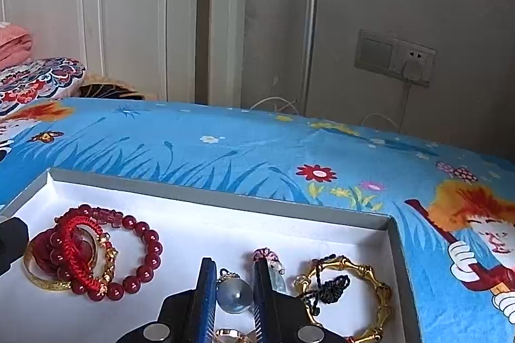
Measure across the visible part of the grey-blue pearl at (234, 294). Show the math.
Real size ≈ 1.5 cm
Edges: (234, 273), (234, 314)
Apparent size = 314 - 273 = 41 px
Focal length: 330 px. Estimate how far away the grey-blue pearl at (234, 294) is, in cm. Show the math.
Distance = focal length · real size / apparent size = 330 · 1.5 / 41 = 12.1 cm
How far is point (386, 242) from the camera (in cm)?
22.4
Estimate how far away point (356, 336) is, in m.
0.178
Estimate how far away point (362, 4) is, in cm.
58.9
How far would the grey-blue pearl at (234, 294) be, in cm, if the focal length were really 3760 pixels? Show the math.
Distance = focal length · real size / apparent size = 3760 · 1.5 / 41 = 137.6 cm
